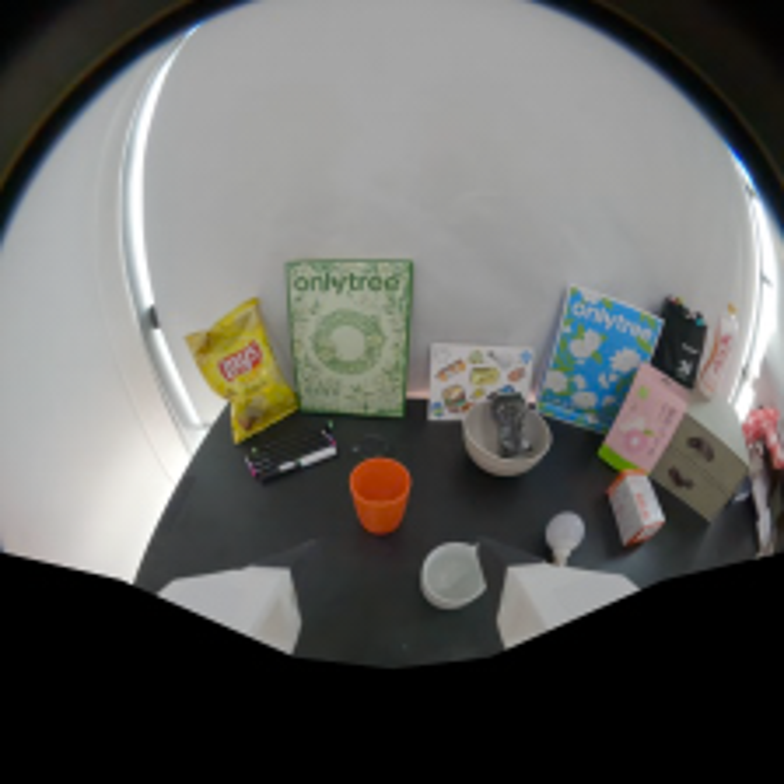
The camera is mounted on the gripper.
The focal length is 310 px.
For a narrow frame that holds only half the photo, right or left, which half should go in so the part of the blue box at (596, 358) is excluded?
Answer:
left
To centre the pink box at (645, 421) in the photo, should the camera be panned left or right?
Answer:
right
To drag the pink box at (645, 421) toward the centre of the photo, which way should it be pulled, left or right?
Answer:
left
